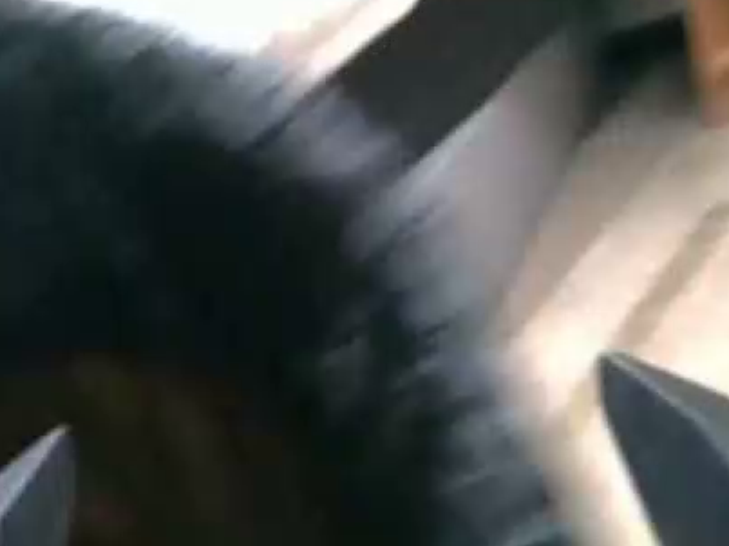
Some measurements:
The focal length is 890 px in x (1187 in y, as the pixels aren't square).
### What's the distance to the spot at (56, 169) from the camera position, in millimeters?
227 mm.

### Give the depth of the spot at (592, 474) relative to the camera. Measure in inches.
30.9 in.

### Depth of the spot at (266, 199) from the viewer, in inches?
8.1 in.

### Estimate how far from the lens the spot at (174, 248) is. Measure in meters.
0.230 m.

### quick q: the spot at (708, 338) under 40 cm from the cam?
Nope.

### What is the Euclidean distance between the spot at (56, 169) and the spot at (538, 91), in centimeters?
104.8 cm.

